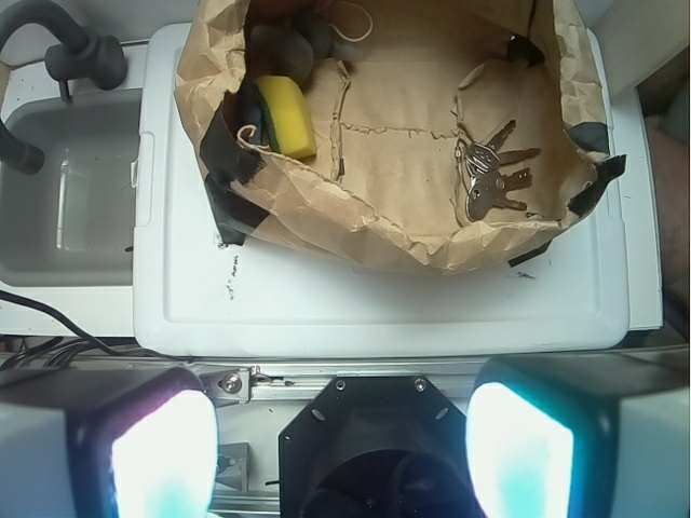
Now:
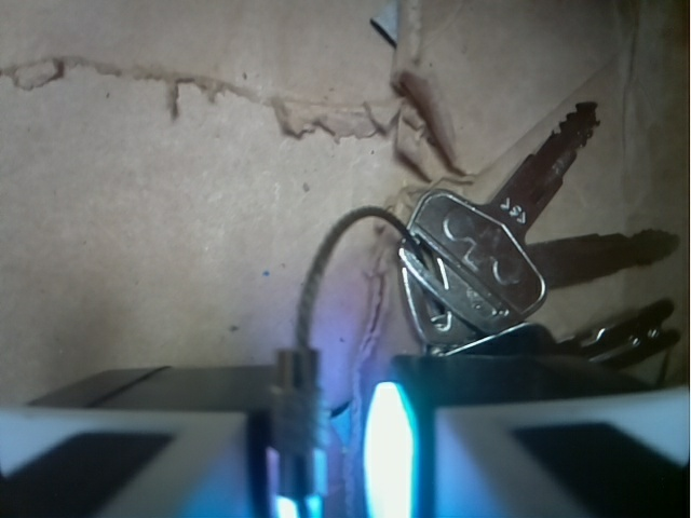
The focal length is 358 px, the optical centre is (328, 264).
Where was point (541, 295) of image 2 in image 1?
[500, 163]
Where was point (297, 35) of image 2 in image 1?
[434, 116]
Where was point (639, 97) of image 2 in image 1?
[524, 116]
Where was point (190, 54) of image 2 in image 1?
[411, 124]
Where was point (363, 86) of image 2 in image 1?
[450, 126]
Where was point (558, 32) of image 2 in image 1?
[499, 104]
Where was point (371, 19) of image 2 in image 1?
[450, 110]
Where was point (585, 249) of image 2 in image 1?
[511, 156]
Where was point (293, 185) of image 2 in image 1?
[437, 150]
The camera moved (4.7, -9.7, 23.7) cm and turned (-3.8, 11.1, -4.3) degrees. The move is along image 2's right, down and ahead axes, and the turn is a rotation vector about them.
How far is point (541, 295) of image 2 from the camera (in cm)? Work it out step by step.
In image 1: (500, 163)
Lens distortion: small
Corrected for the turn = (500, 163) rotated by (3.8, -11.1, 4.3) degrees = (431, 155)
Disparity in y = 155 - 295 = -140 px
Pixels from centre = 155 - 264 = -109 px
Depth = (focal length * move down - pixels from centre * move ahead) / disparity = (358 * (-9.7) - (-109) * 23.7) / (-140) = (-3472.6 - (-2583.3)) / (-140) = -889.3 / (-140) = 6.4 cm
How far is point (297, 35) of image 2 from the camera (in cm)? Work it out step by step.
In image 1: (434, 116)
Lens distortion: too large to triangulate
Estimated depth ≈ 6.6 cm
